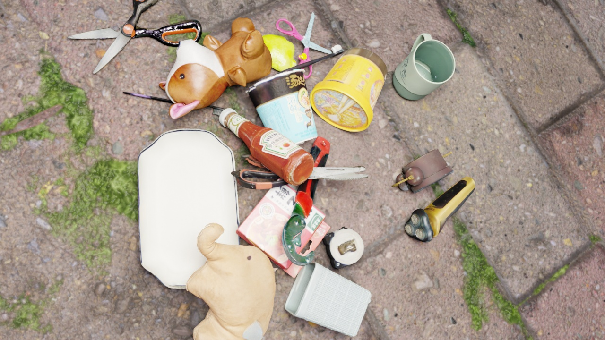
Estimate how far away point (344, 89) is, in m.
0.731
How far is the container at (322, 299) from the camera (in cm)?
72.6
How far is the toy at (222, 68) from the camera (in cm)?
73.0
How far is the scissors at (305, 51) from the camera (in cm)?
81.2
